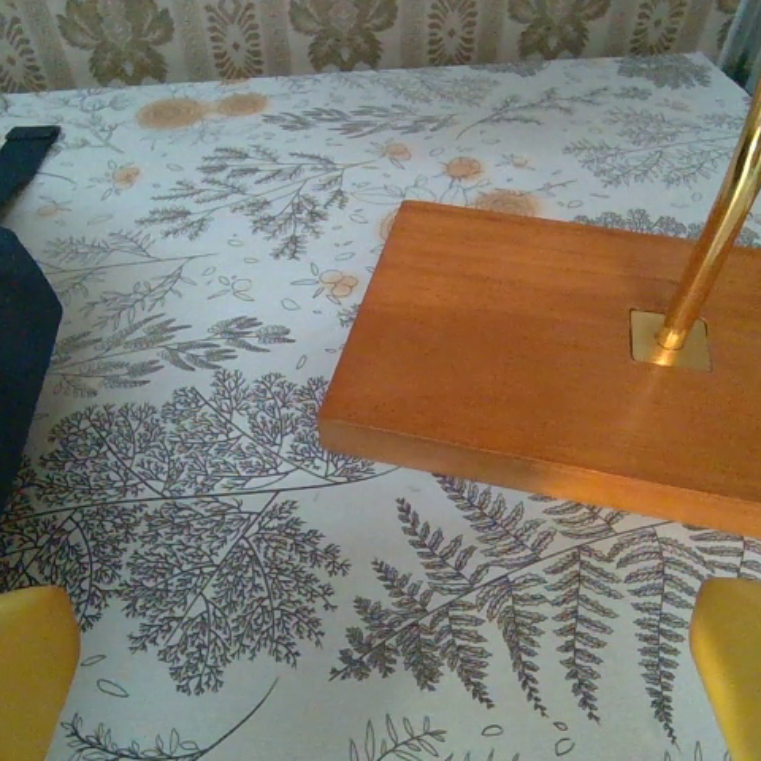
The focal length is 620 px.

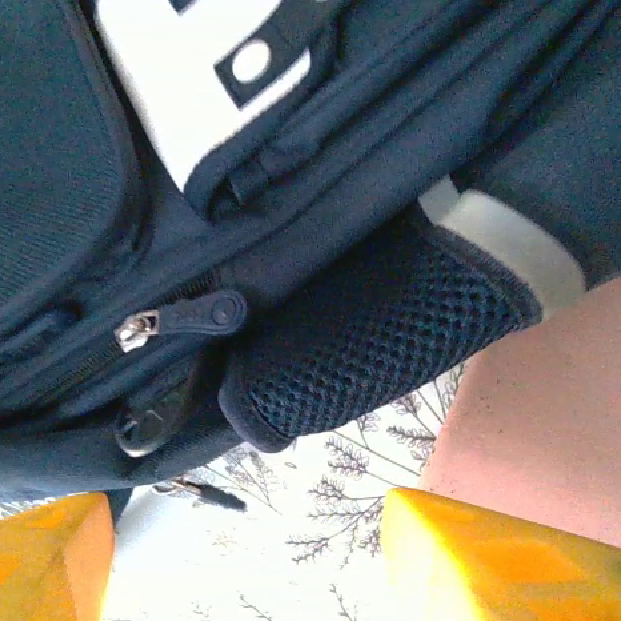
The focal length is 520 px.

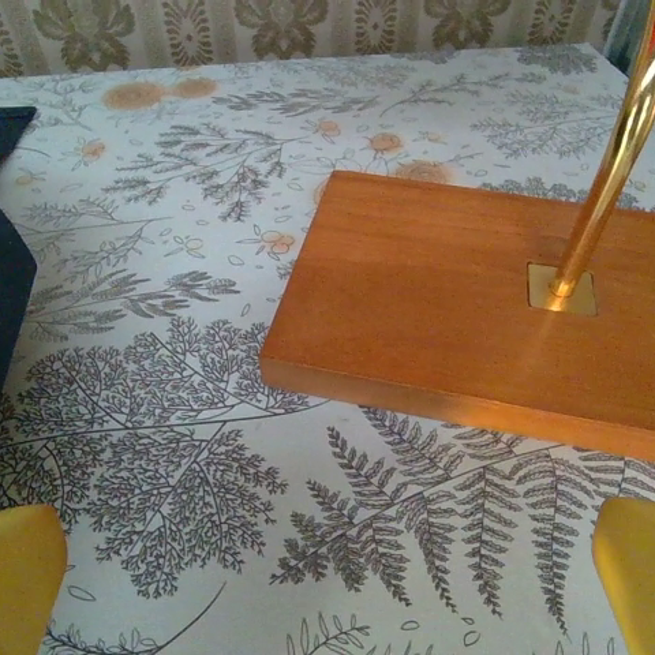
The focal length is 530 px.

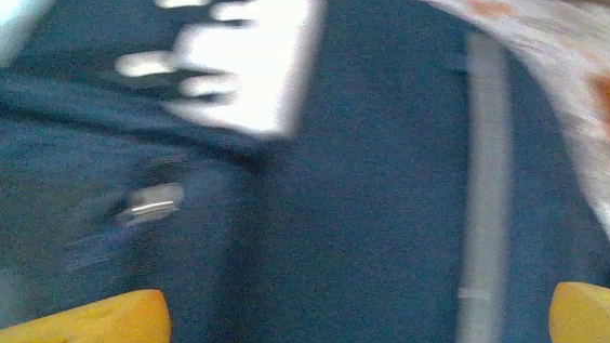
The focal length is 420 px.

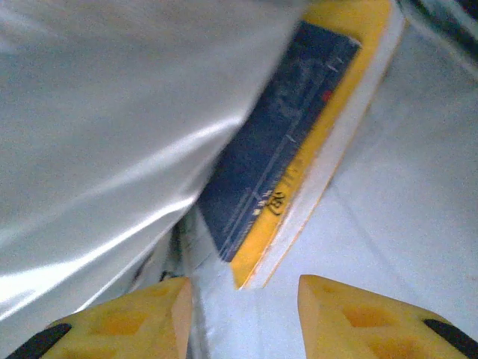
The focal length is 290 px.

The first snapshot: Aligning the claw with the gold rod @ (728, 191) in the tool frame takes 9.5 centimetres to the right and 4.8 centimetres up.
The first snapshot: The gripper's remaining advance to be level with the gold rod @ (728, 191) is 10.2 centimetres.
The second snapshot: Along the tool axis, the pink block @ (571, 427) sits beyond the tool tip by 7.0 centimetres.
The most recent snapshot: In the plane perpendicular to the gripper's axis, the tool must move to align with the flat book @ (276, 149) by 2.5 centimetres to the right and 0.3 centimetres up.
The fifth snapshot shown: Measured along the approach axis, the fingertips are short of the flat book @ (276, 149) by 12.6 centimetres.
